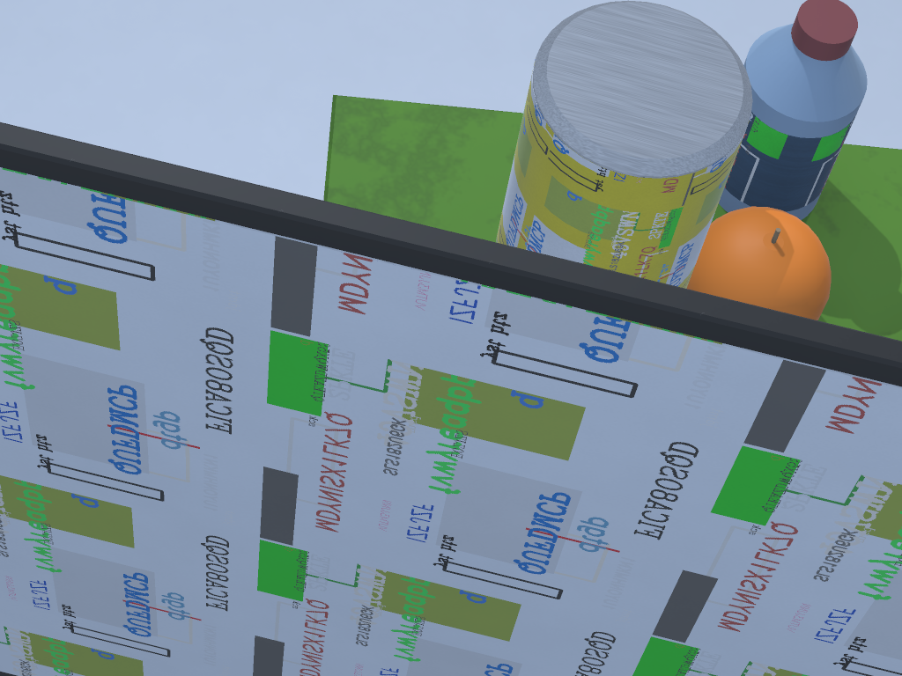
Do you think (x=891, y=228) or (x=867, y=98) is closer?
(x=891, y=228)

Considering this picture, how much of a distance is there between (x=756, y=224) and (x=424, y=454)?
0.450m

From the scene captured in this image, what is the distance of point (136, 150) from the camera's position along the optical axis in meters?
2.173

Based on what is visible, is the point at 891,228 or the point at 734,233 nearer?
the point at 734,233

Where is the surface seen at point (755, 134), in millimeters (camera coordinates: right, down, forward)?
(155, -104, 1024)

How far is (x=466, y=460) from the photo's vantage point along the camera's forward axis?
584 millimetres

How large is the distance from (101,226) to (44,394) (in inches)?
4.00

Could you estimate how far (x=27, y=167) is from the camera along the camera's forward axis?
19.99 inches

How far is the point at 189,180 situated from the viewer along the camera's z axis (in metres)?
0.503

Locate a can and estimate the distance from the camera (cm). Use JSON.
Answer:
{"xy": [626, 141], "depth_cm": 65.1}

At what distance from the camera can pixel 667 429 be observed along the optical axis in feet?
1.787

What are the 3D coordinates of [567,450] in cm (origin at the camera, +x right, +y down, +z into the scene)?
(3.3, 3.2, 56.6)

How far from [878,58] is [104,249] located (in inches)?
76.24

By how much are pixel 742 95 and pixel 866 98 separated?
1705 mm

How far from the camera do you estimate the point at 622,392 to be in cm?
53.4

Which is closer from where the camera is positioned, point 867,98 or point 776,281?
point 776,281

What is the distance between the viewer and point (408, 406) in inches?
22.24

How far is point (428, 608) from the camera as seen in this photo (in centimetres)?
67.5
